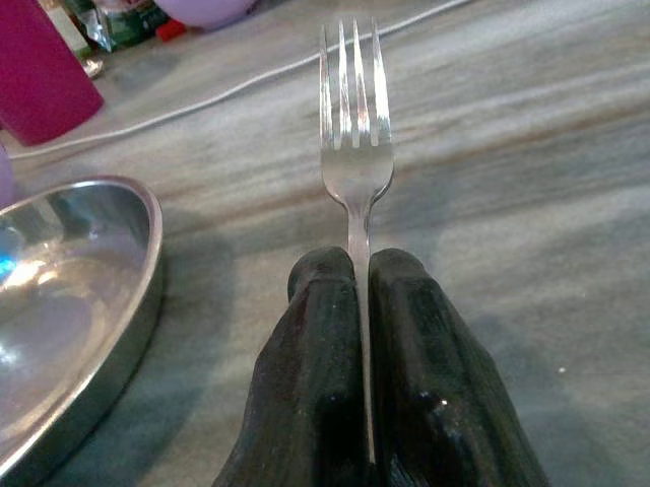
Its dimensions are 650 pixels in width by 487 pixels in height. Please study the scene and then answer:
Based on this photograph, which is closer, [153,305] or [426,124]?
[153,305]

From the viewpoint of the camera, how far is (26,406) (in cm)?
14.3

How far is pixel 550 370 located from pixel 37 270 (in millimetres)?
205

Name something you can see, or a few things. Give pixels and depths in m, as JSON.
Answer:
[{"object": "fork", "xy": [353, 163], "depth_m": 0.147}]

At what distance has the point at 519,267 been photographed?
0.391 ft

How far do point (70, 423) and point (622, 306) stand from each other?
147mm

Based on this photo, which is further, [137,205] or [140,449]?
[137,205]

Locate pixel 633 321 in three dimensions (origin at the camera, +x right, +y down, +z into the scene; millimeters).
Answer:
(73, 19, 99)

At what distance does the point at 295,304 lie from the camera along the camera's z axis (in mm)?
75

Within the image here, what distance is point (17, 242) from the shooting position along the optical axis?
0.632ft

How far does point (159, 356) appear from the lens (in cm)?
13.9

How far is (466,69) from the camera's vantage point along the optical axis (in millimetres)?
210

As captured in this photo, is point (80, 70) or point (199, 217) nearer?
point (199, 217)

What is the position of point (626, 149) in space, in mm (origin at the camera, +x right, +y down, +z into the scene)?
(99, -30, 137)

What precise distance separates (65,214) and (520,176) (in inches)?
7.54

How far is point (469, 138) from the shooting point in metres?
0.169

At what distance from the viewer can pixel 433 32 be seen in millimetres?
254

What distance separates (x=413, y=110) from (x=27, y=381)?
0.194 m
